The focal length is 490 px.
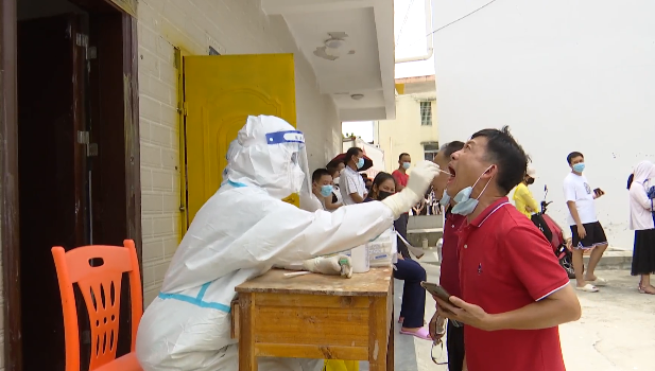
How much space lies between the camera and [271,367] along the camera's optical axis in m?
1.70

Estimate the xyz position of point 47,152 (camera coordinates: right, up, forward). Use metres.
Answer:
(-1.48, 0.18, 2.59)

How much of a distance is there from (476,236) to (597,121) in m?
8.53

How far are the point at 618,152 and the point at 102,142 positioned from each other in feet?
29.0

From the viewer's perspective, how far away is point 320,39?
263 inches

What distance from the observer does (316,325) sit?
57.9 inches

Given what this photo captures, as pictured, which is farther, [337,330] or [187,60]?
[187,60]

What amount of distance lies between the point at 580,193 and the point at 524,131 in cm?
362

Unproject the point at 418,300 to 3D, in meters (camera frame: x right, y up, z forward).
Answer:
(0.73, -0.92, 3.88)

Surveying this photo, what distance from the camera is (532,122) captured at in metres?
8.96

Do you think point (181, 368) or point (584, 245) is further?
point (584, 245)

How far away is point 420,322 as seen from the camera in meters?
3.89

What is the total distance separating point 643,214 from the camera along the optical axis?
5346 mm

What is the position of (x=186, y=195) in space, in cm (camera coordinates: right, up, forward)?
(-90, -7, 312)

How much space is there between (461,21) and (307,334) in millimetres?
9051

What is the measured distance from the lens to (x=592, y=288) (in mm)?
5665

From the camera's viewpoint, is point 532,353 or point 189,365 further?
point 189,365

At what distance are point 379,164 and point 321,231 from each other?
16383 millimetres

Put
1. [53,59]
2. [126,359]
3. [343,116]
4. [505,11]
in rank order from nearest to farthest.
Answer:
[126,359]
[53,59]
[505,11]
[343,116]

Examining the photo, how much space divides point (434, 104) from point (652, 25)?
13763mm

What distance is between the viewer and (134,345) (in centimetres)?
209

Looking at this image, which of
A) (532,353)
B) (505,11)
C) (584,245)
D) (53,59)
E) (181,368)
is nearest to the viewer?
(532,353)

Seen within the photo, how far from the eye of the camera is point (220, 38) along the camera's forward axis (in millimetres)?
3775
